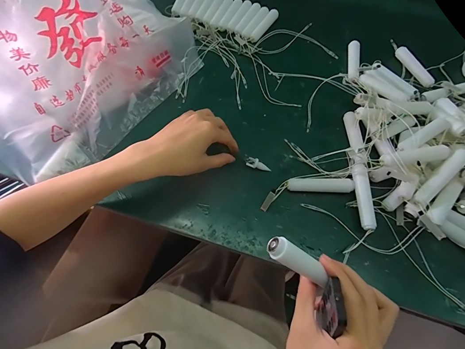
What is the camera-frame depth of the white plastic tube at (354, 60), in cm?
46.9
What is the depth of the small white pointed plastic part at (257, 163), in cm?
37.8
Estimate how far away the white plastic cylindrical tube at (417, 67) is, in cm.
46.6
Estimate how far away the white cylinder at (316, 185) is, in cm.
36.2
